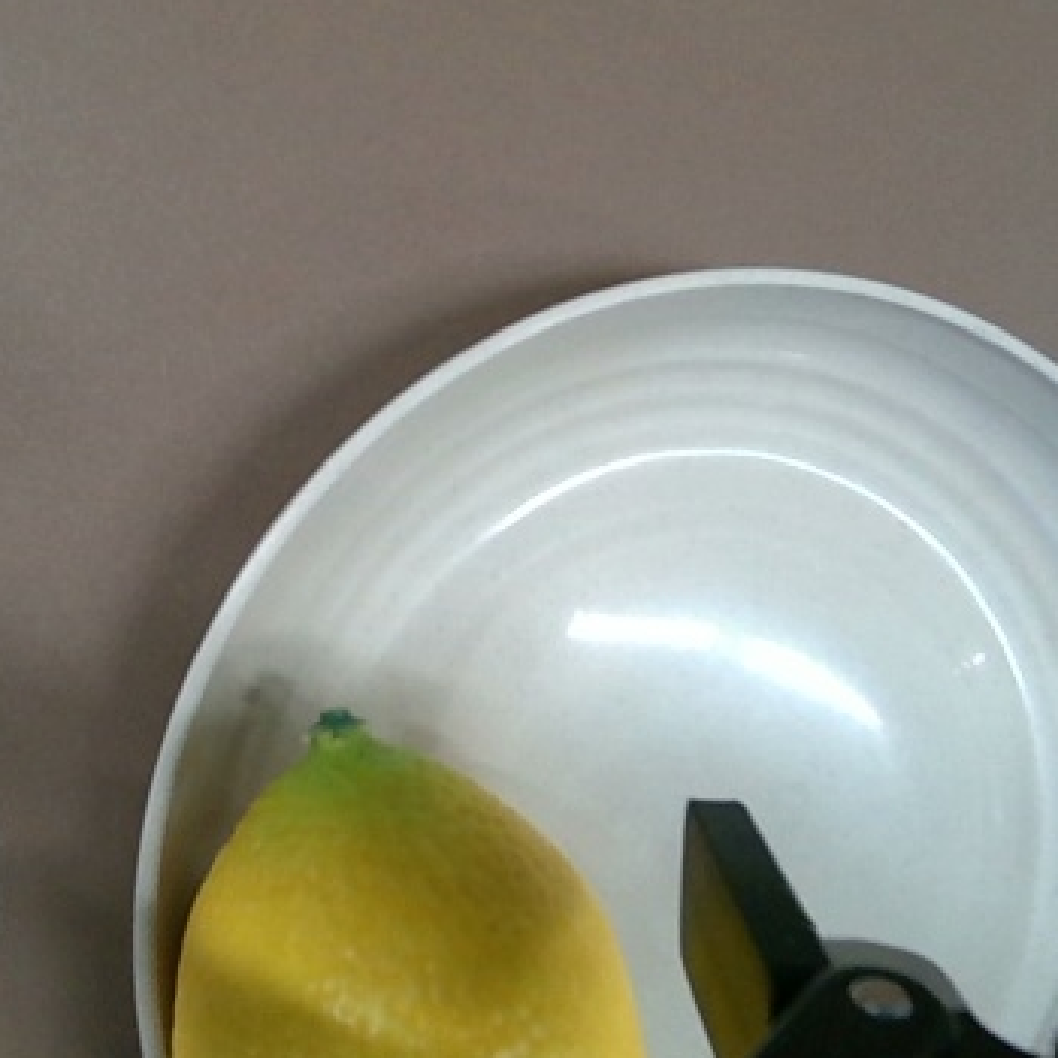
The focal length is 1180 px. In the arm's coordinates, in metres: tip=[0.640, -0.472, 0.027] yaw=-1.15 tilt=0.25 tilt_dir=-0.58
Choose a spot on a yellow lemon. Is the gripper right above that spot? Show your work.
Yellow lemon: pixel (406, 962)
Going straight down, the gripper lands at: (341, 855)
Error right in the image ≈ 0.004 m
Error up in the image ≈ -0.004 m
Image right, in the arm's axes = (cos(yaw), sin(yaw)) = (cos(-1.15), sin(-1.15)) = (0.408, -0.913)
Image up, in the arm's axes = (-sin(yaw), cos(yaw)) = (0.913, 0.408)
Move = error right × image right + error up × image up = 0.004 × (0.408, -0.913) + (-0.004) × (0.913, 0.408) = (-0.002, -0.005) m
New position = tip + move = (0.640, -0.472) + (-0.002, -0.005) = (0.638, -0.477) m
Length of the move = √((-0.002)² + (-0.005)²) = 0.005 m
Lined up (within 0.02 m)? 0.005 < 0.02, so yes
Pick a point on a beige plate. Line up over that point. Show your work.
Beige plate: pixel (860, 581)
Going straight down, the gripper lands at: (341, 855)
Error right in the image ≈ 0.094 m
Error up in the image ≈ 0.032 m
Image right, in the arm's axes = (cos(yaw), sin(yaw)) = (cos(-1.15), sin(-1.15)) = (0.408, -0.913)
Image up, in the arm's axes = (-sin(yaw), cos(yaw)) = (0.913, 0.408)
Move = error right × image right + error up × image up = 0.094 × (0.408, -0.913) + 0.032 × (0.913, 0.408) = (0.068, -0.073) m
New position = tip + move = (0.640, -0.472) + (0.068, -0.073) = (0.708, -0.545) m
Length of the move = √(0.068² + (-0.073)²) = 0.100 m
Lined up before moving (within 0.02 m)? 0.100 ≥ 0.02, so no
